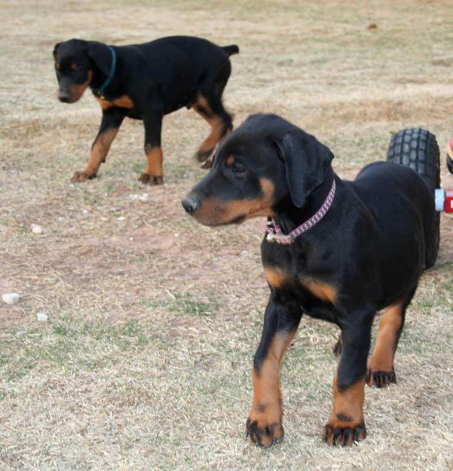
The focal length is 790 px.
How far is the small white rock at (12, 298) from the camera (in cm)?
455.1
